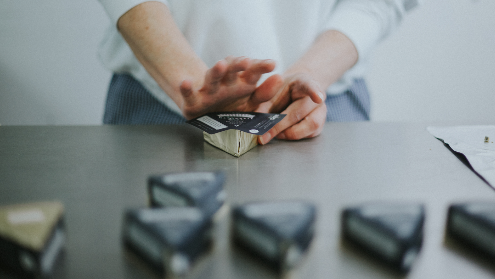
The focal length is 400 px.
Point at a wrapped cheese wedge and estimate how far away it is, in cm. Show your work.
Pixel: (234, 129)
Edge pixels: (188, 122), (284, 115)
Size in the image = √((284 - 188)² + (122 - 115)²) = 96 px
Physical size ≈ 14.2 cm
Distance from the camera = focal length × physical size / size in the image = 400 × 14.2 / 96 = 59.2 cm
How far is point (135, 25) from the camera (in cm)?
72.3
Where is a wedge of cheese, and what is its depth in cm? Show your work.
Pixel: (232, 141)
Edge pixels: (204, 138), (257, 143)
Size in the image = √((257 - 204)² + (143 - 138)²) = 53 px
Physical size ≈ 7.7 cm
Distance from the camera = focal length × physical size / size in the image = 400 × 7.7 / 53 = 58.1 cm
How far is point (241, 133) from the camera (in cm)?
56.8
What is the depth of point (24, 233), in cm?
34.6
